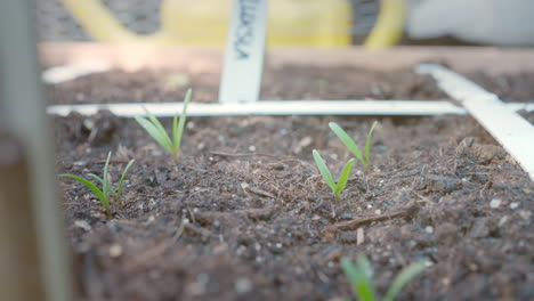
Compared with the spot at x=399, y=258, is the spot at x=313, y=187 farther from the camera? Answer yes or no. yes
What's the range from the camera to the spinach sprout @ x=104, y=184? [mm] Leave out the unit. 337
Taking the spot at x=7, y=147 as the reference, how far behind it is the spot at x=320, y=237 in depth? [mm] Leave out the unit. 116
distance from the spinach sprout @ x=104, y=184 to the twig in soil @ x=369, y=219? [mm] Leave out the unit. 169
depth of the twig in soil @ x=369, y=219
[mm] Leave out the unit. 335
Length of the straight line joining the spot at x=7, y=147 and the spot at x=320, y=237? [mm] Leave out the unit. 186
